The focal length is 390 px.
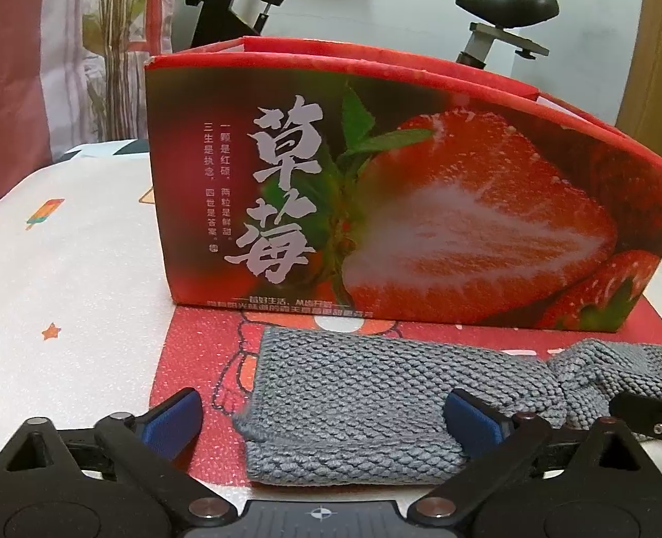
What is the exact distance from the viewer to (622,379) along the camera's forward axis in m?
0.139

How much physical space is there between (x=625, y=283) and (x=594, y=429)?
6.86 inches

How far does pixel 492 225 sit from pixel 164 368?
0.165m

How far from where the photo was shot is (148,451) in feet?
0.229

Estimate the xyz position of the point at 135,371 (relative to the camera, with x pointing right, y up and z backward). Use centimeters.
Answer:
(-9.0, -4.6, -15.6)

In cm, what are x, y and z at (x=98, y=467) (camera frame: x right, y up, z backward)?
(-5.9, -4.9, -7.5)

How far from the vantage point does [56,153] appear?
0.370 meters

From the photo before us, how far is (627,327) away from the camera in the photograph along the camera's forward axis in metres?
0.228

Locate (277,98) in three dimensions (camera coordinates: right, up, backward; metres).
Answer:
(-0.020, 0.065, -0.134)

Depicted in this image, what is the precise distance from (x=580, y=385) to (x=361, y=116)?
0.506 ft

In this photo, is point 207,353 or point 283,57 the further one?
point 207,353

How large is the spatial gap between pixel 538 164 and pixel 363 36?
999 mm

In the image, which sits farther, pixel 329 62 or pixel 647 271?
pixel 647 271

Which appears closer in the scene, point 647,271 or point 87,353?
point 87,353

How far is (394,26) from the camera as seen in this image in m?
0.924

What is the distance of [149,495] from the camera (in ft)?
0.175

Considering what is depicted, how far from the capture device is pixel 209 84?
12.9 centimetres

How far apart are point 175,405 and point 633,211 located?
236 millimetres

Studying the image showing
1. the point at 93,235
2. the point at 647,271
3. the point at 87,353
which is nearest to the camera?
the point at 87,353

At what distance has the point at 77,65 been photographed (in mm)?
366

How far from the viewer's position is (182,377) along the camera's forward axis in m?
0.158

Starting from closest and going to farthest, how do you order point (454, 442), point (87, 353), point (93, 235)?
point (454, 442)
point (87, 353)
point (93, 235)

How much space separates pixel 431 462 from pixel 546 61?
1.080m
